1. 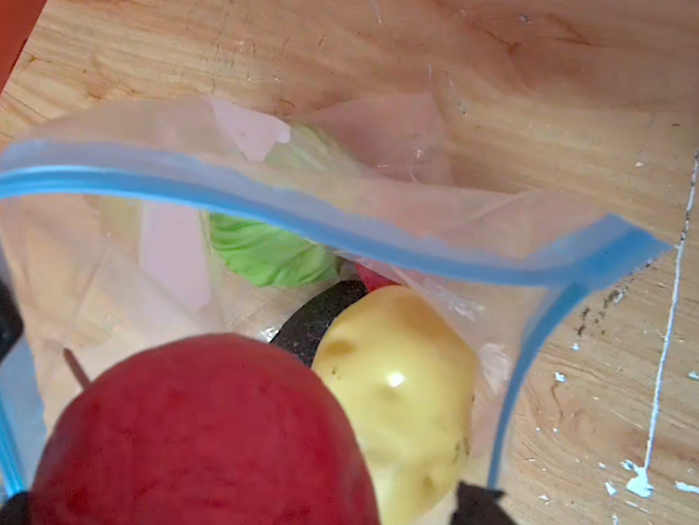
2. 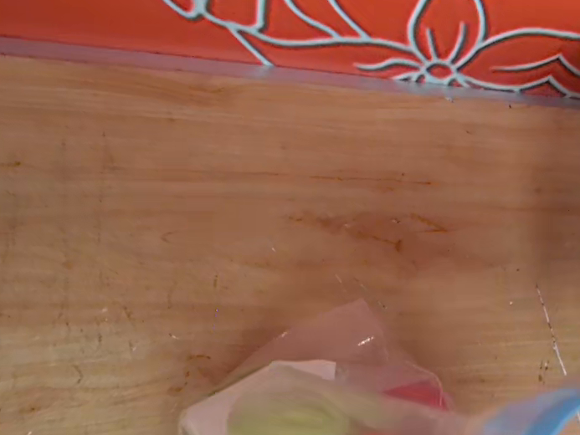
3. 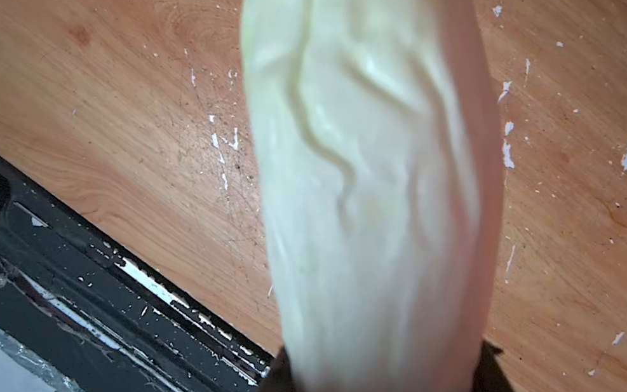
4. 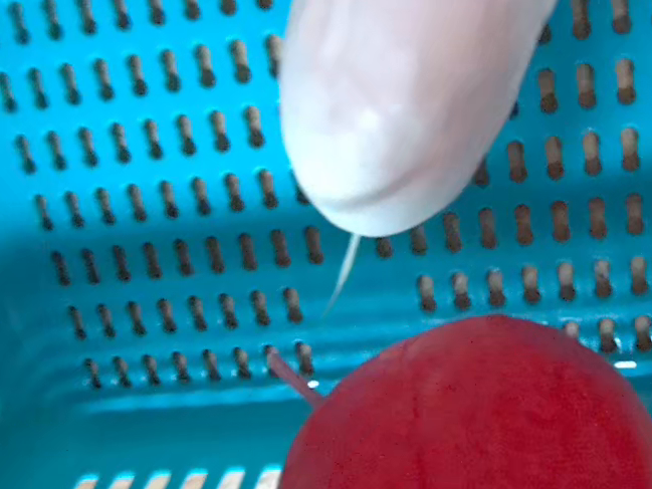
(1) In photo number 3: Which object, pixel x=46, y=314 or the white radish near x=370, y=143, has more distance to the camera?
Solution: Looks like pixel x=46, y=314.
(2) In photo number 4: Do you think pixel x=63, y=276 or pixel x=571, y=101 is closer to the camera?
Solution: Pixel x=571, y=101 sits closer.
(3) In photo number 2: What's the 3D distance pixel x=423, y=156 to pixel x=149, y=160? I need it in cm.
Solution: About 21.6cm.
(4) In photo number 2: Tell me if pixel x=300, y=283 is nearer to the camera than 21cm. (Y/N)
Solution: N.
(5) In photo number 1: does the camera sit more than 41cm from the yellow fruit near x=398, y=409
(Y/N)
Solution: N.
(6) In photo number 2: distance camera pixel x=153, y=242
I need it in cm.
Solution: Close to 46.6cm.
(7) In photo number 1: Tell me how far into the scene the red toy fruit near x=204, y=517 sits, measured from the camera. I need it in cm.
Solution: 7.8cm, roughly.
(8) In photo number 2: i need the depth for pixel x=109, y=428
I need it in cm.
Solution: That's 40.3cm.
